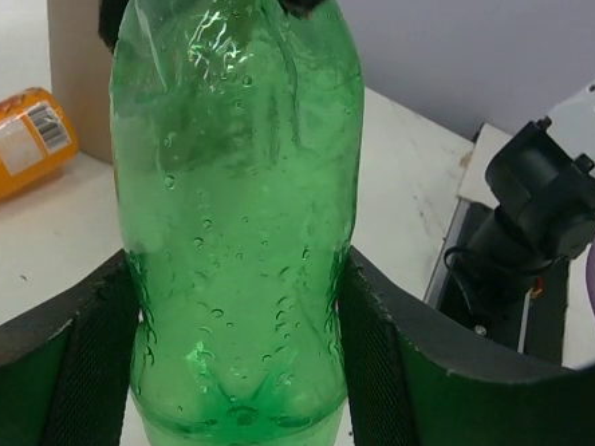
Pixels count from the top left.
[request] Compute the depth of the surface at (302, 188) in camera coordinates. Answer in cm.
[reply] 11.3 cm
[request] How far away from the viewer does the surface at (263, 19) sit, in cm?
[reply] 10.0 cm
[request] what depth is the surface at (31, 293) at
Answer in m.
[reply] 0.344 m
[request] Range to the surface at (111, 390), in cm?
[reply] 11.1 cm
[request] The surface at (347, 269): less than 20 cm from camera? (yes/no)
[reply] yes
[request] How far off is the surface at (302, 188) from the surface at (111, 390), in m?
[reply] 0.060 m
